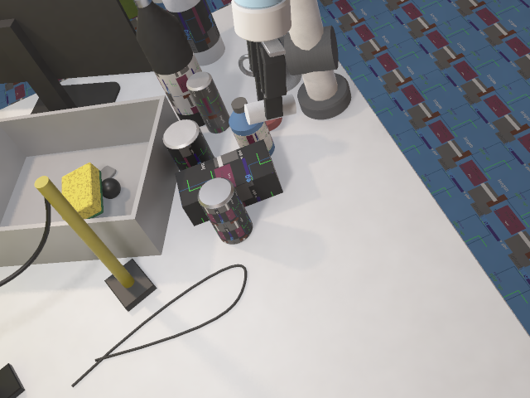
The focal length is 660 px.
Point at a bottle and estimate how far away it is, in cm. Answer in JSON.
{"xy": [168, 56], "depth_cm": 126.4}
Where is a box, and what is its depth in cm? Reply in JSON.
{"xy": [236, 167], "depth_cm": 122.8}
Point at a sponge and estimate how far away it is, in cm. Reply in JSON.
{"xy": [84, 191], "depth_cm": 128.4}
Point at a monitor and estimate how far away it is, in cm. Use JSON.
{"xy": [67, 49], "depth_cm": 138.6}
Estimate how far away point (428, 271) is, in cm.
106.8
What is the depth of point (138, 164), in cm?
139.3
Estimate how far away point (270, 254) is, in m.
1.170
